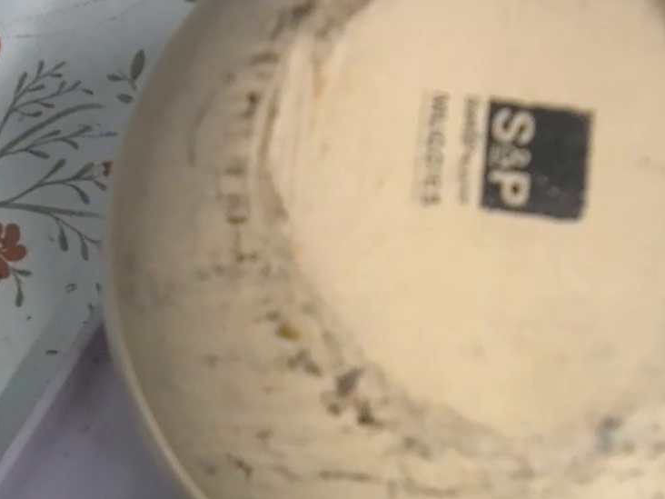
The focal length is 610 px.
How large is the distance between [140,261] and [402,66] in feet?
0.112

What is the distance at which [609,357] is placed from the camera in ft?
0.195

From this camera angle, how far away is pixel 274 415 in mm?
61

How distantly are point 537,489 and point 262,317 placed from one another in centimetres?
3.1

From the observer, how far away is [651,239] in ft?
0.204

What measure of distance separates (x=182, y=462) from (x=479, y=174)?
1.75 inches

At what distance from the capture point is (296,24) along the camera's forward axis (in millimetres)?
66

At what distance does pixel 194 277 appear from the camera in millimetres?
64

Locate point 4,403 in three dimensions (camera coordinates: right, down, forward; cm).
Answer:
(-8.0, 3.5, 14.2)

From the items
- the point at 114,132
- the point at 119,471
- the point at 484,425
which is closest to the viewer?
the point at 484,425

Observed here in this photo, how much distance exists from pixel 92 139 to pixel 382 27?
11.4 cm

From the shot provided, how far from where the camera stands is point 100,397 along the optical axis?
0.139 m

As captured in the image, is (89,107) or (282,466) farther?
(89,107)

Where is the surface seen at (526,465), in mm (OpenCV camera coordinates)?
(19, 20, 57)

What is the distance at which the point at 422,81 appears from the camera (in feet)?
0.213

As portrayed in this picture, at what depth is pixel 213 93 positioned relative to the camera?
6.8 cm

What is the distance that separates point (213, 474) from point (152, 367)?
1.3 cm

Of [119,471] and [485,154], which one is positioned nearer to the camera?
[485,154]

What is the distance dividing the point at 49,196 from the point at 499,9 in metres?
0.125

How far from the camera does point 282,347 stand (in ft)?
0.196

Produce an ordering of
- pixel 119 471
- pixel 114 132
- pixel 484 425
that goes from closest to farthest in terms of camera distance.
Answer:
pixel 484 425, pixel 119 471, pixel 114 132

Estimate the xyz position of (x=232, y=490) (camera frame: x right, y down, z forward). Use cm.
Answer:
(-1.1, 2.5, 6.6)

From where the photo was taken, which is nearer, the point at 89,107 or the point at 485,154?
the point at 485,154
